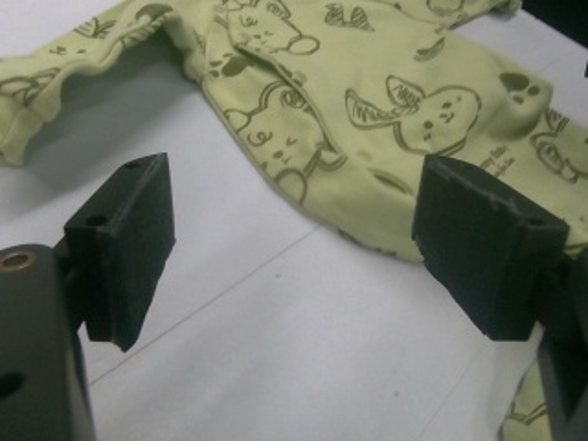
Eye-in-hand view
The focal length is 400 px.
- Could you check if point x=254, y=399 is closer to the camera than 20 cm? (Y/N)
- Y
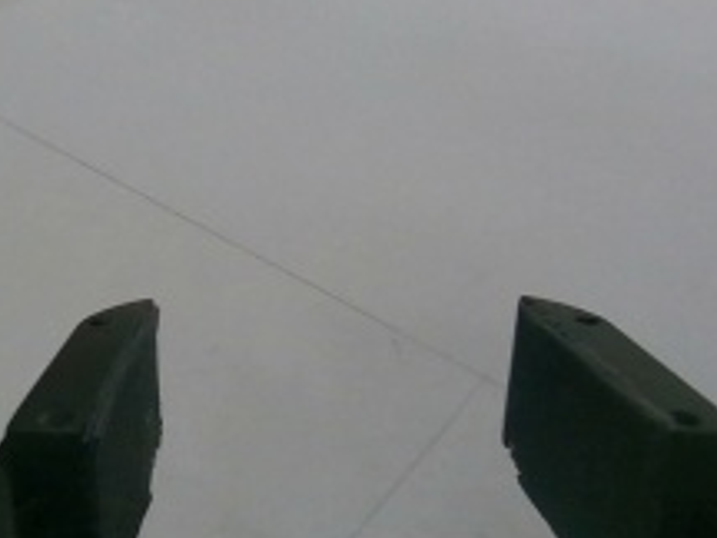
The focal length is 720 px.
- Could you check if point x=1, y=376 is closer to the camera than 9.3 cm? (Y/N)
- N
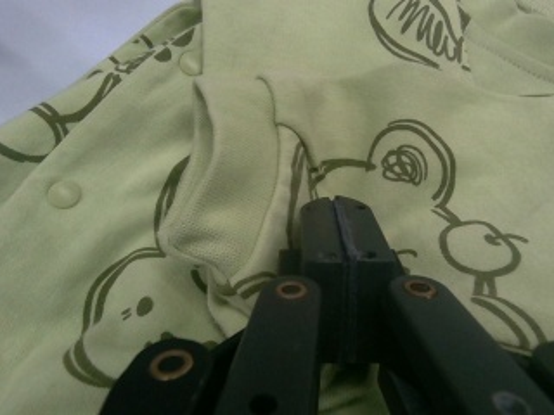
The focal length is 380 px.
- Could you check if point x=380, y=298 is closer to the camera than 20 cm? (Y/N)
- Y
